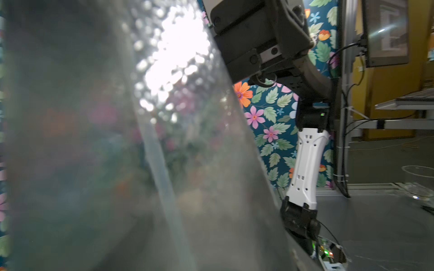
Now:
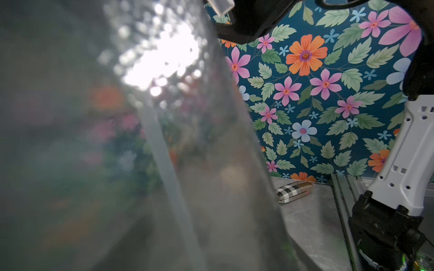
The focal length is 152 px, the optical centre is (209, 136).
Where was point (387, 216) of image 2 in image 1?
[299, 213]
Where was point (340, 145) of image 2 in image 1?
[270, 163]
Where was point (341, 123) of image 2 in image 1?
[268, 146]
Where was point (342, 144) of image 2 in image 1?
[271, 163]
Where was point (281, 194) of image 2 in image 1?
hidden
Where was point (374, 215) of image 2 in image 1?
[290, 214]
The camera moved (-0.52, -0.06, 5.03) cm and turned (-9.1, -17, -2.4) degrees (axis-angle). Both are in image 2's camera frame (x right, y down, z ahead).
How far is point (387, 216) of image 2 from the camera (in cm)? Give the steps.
Same point in image 1: (299, 213)
Lens distortion: small, but non-square pixels can throw off triangulation
Depth ≈ 26.9 cm
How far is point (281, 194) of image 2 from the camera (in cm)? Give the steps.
Same point in image 1: hidden, so can't triangulate
Depth ≈ 50.2 cm
